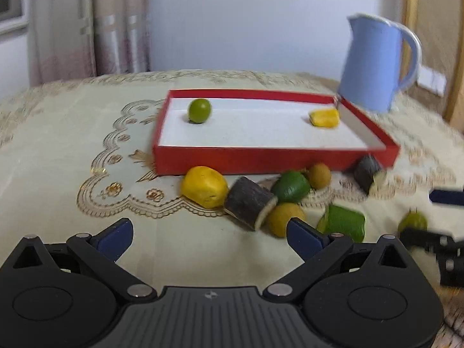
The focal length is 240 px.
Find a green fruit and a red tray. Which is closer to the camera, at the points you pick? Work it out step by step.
Green fruit: pixel (292, 187), depth: about 20.3 cm
Red tray: pixel (254, 131), depth: about 33.1 cm
Comparison: 20.3 < 33.1
Closer to the camera: green fruit
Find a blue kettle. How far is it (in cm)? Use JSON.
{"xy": [369, 83], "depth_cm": 45.1}
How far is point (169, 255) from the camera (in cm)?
16.9
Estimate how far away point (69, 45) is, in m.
0.664
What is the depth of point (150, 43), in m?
1.207
